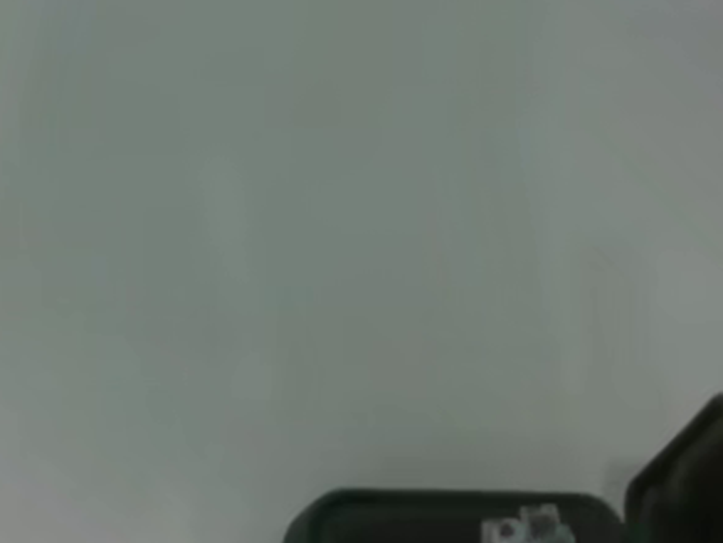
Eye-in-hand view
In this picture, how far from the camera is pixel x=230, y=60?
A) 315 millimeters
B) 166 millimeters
A
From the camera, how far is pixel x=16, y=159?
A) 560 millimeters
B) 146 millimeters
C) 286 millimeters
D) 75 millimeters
C
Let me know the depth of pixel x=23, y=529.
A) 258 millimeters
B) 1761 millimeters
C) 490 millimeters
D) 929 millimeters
A
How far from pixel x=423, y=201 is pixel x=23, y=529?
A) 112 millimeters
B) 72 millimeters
A
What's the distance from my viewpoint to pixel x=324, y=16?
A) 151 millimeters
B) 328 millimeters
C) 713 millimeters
B
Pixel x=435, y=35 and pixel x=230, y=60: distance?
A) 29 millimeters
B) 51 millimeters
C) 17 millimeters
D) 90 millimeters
B
